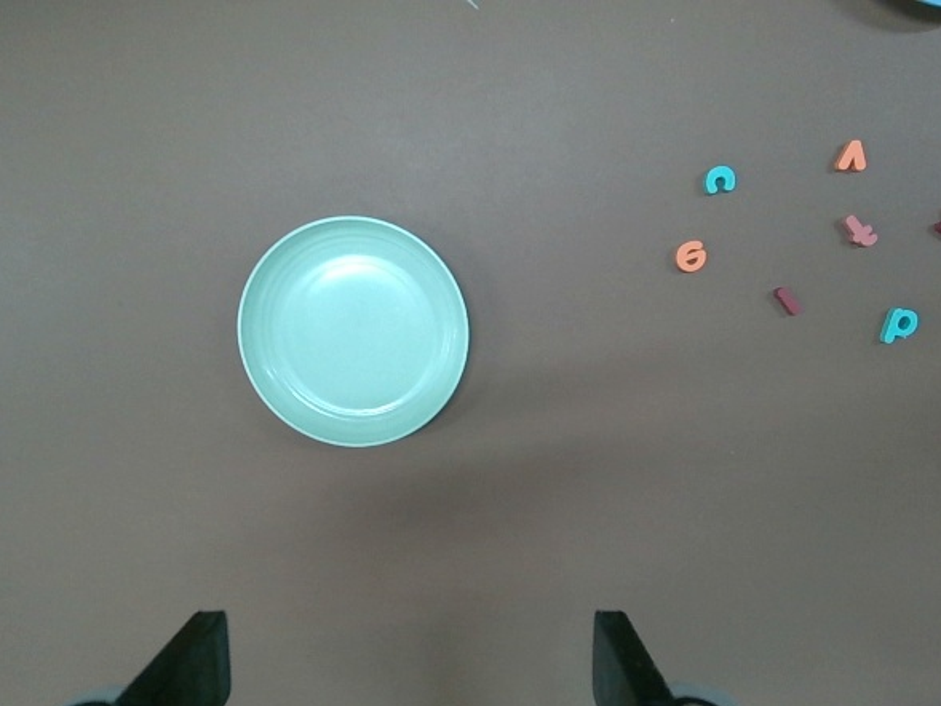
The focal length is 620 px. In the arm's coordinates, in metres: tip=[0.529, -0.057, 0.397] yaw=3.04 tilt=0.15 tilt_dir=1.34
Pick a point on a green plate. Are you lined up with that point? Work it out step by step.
Green plate: at (353, 323)
Going straight down, the gripper lands at: (449, 356)
Gap right in the picture ≈ -0.083 m
Gap up in the picture ≈ 0.029 m
Picture right, in the arm's axes = (cos(yaw), sin(yaw)) = (cos(3.04), sin(3.04)) = (-0.995, 0.101)
Picture up, in the arm's axes = (-sin(yaw), cos(yaw)) = (-0.101, -0.995)
Move = gap right × picture right + gap up × picture up = -0.083 × (-0.995, 0.101) + 0.029 × (-0.101, -0.995) = (0.080, -0.037) m
Goal = tip + move = (0.529, -0.057) + (0.080, -0.037) = (0.609, -0.094) m
Length of the move = √(0.080² + (-0.037)²) = 0.088 m
Lined up (within 0.02 m)? 0.088 ≥ 0.02, so no
